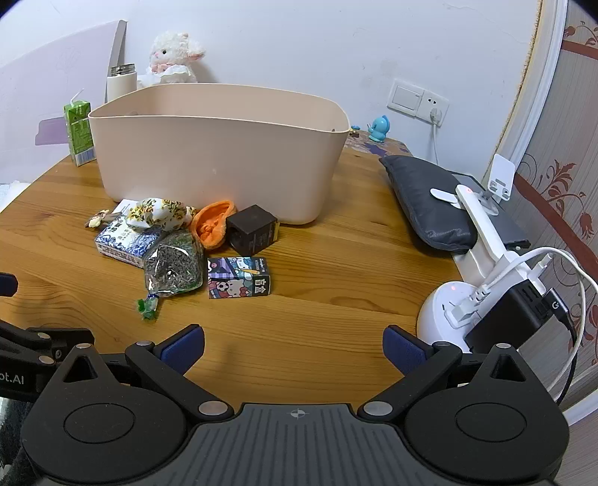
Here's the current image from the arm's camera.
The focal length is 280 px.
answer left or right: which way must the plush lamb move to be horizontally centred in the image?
right

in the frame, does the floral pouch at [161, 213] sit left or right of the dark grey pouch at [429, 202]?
left

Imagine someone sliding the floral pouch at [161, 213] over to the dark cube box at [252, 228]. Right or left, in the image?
right

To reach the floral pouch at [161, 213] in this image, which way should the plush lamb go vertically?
down

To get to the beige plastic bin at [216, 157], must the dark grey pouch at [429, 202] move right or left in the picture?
left

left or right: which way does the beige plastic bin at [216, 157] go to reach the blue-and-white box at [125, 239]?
left

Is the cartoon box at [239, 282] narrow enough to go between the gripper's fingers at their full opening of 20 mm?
No

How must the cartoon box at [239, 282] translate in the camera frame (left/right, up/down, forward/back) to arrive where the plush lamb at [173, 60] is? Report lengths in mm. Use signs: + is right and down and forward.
[-253, -506, 277]

